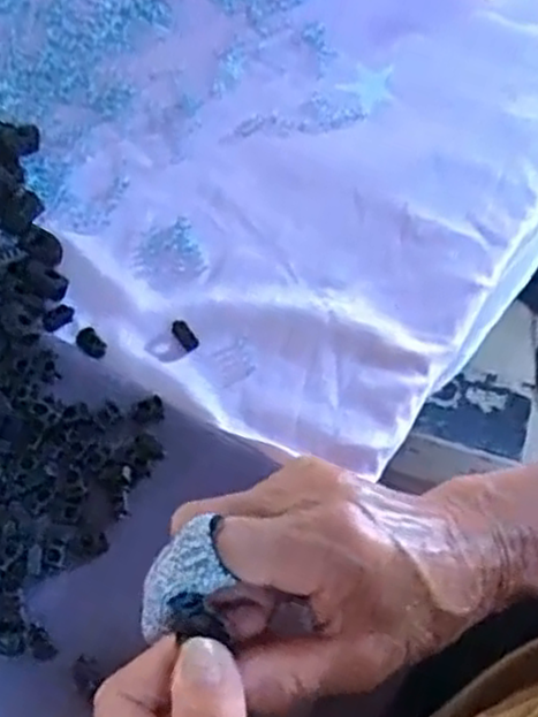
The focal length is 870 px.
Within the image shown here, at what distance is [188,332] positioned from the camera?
16.45 inches

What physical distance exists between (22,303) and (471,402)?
48.8 centimetres

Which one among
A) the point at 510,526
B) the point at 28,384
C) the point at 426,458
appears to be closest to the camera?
the point at 510,526

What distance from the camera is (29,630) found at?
13.08 inches

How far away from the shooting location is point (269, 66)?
51.1cm

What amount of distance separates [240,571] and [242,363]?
0.17 metres

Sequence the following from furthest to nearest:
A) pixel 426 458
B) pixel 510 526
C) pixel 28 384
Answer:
pixel 426 458 > pixel 28 384 > pixel 510 526

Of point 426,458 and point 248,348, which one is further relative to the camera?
point 426,458

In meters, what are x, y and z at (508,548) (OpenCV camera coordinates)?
(0.082, 0.067, 0.303)

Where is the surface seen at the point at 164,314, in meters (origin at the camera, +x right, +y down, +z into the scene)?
(-0.051, -0.019, 0.422)

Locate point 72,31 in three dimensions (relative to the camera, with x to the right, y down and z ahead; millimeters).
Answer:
(-111, -176, 512)

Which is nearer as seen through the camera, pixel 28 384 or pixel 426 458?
pixel 28 384

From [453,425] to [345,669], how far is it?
0.53m

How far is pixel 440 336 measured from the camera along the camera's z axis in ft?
1.42

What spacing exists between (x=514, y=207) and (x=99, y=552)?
273 millimetres

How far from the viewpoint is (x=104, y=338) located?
0.41 meters

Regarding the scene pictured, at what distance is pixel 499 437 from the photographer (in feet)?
2.58

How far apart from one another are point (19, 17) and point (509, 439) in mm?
514

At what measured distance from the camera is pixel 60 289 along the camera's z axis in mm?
422

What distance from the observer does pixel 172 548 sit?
10.50 inches

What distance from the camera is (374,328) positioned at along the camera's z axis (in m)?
0.43

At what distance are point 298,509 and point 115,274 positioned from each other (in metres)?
0.20
